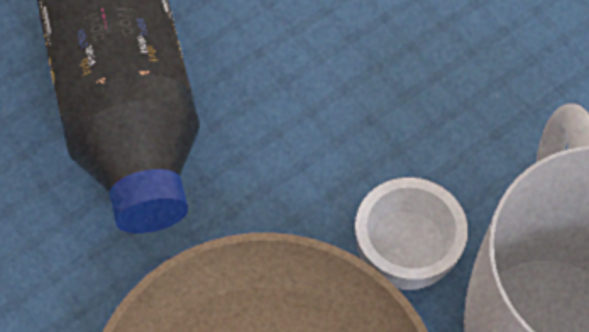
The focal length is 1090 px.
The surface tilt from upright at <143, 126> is 56 degrees.
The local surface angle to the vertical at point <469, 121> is 90 degrees.
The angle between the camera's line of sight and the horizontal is 62 degrees.
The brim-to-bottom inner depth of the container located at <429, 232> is 1.8cm.
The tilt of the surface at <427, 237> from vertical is 90 degrees.
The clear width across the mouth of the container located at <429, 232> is 3.6cm.
